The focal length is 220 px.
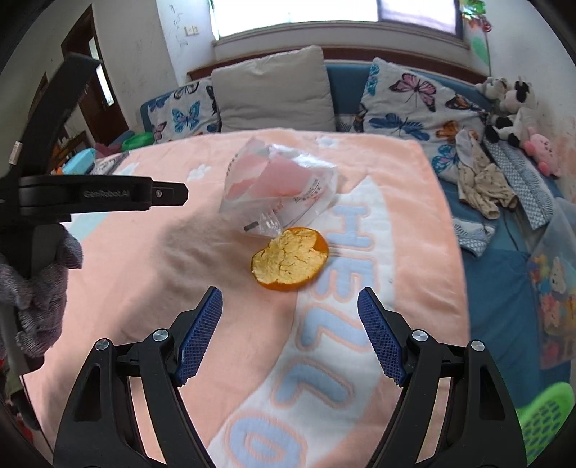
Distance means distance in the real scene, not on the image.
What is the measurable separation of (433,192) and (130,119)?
2.202 metres

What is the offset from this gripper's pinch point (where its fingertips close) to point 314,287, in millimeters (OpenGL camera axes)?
(19, -8, -48)

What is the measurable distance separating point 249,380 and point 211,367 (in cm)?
3.2

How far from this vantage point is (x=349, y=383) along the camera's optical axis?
0.123 meters

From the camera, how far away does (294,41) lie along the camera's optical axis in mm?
1214

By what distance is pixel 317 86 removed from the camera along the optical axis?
81.0cm

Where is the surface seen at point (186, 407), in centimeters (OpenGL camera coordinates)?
(-8.0, -13.5, -11.7)

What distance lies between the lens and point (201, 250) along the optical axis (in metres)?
0.217

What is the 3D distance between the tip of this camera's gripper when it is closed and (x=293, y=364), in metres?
0.059

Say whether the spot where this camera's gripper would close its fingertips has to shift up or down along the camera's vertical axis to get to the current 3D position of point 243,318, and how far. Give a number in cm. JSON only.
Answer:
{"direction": "down", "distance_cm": 3.3}

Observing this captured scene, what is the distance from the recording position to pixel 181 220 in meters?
0.253

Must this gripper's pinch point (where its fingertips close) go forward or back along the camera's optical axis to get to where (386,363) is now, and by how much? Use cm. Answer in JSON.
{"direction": "back", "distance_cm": 5.6}

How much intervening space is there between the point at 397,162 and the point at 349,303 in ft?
0.692

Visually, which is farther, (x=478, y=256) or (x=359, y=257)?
(x=478, y=256)

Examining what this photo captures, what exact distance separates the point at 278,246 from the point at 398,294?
108 millimetres

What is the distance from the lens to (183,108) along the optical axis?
0.996m

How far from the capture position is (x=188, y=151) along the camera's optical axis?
388 mm

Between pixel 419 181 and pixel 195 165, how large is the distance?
0.341 metres

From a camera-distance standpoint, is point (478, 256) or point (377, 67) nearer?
point (478, 256)

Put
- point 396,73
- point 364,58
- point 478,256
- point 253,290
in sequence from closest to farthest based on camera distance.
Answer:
point 253,290
point 478,256
point 396,73
point 364,58

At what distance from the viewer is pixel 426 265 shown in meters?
0.171

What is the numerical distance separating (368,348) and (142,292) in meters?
0.219

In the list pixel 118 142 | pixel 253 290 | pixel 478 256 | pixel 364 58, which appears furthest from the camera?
pixel 118 142

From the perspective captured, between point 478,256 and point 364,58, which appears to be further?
point 364,58

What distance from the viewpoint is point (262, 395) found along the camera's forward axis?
125 mm

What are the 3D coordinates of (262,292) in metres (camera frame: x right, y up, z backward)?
(-0.023, -0.050, -0.179)

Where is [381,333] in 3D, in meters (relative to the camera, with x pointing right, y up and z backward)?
(0.039, -0.043, -0.082)
